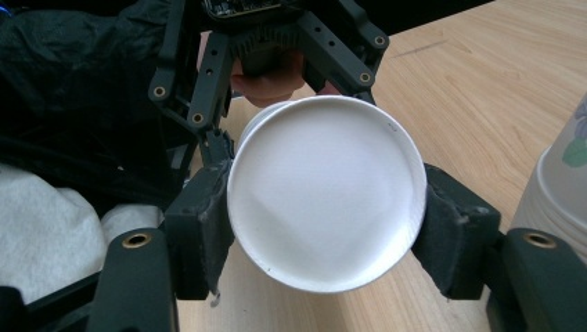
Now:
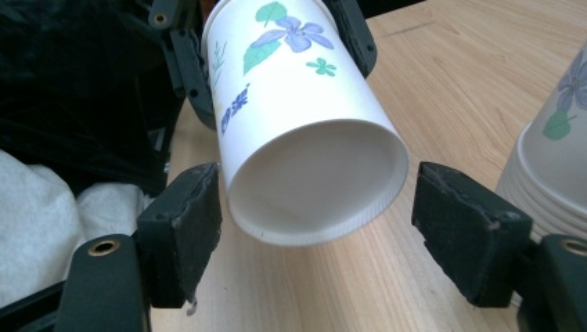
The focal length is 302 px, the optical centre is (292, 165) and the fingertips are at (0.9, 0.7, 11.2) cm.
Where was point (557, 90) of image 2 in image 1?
[574, 118]
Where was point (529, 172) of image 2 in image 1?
[548, 195]
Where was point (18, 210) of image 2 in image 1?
[48, 232]
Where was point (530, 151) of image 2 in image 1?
[550, 176]
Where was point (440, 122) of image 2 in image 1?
[456, 141]
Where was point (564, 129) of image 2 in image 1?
[583, 157]
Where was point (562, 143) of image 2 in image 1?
[581, 170]
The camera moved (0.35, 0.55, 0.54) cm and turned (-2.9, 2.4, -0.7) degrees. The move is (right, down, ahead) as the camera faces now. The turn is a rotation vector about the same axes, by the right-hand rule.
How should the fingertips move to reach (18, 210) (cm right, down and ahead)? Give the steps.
Same point in image 1: (48, 232)
Lens distortion: small
Corrected for the turn = (48, 232) rotated by (2.9, -2.4, 0.7) degrees = (28, 215)
Shift in x = 28 - 18 = 10 px
Pixels from centre = 28 - 292 = -264 px
Depth = (focal length * move right - pixels from centre * move ahead) / shift = (302 * 0.35 - (-264) * 0.54) / 10 = (105.7 - (-142.56)) / 10 = 248.26 / 10 = 24.8 cm
Right of the camera ~ -22.7 cm
Down from the camera ~ 3.8 cm
From the fingertips = (right, down, depth) - fingertips = (-22.7, 3.8, 24.8) - (0.9, 0.7, 11.2) = (-23.6, 3.1, 13.6) cm
Between the fingers? no
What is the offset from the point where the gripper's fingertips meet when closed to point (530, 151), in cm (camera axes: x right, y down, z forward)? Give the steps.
Same point in image 1: (550, 176)
Lens distortion: small
Corrected for the turn = (550, 176) rotated by (2.9, -2.4, 0.7) degrees = (529, 164)
Shift in y = 164 - 151 = 13 px
Pixels from centre = 164 - 165 = -1 px
Depth = (focal length * move down - pixels from centre * move ahead) / shift = (302 * 0.55 - (-1) * 0.54) / 13 = (166.1 - (-0.54)) / 13 = 166.64 / 13 = 12.8 cm
Right of the camera = (x - centre x) * depth / focal length = (530 - 292) * 12.8 / 302 = 10.1 cm
Down from the camera = (y - centre y) * depth / focal length = (151 - 165) * 12.8 / 302 = -0.6 cm
From the fingertips = (right, down, depth) - fingertips = (10.1, -0.6, 12.8) - (0.9, 0.7, 11.2) = (9.2, -1.3, 1.6) cm
Between the fingers? no
